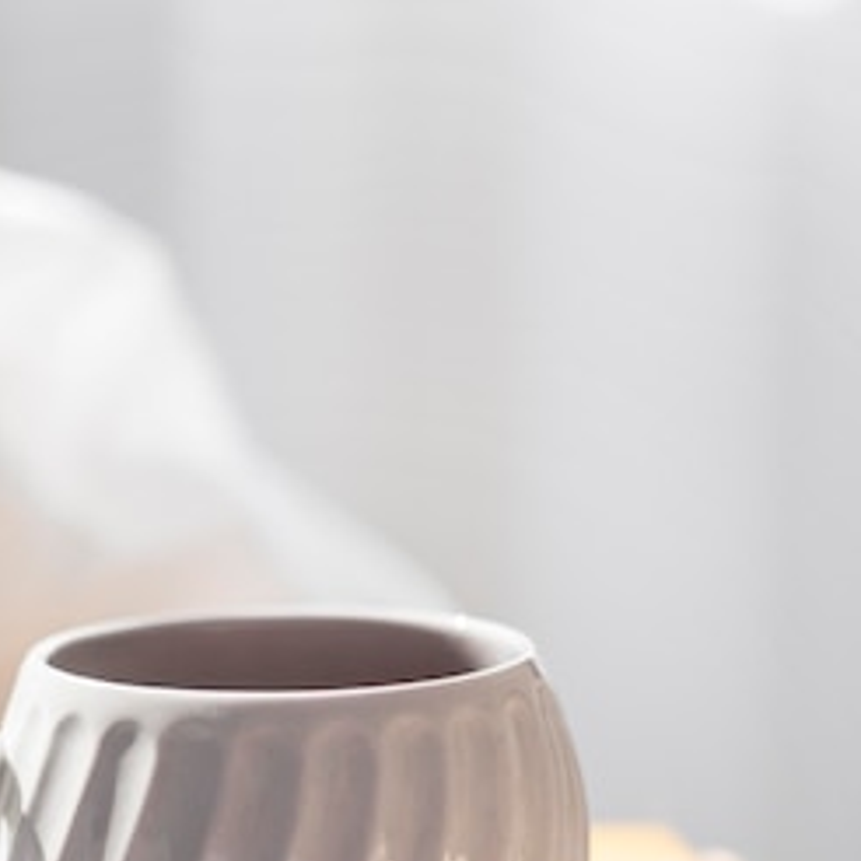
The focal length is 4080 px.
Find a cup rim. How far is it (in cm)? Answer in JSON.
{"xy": [281, 617], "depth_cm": 64.1}
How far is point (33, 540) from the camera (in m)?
0.763
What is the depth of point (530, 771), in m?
0.586
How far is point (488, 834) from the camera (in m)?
0.579
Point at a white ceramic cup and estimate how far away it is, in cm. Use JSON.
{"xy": [257, 848], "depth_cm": 57.2}
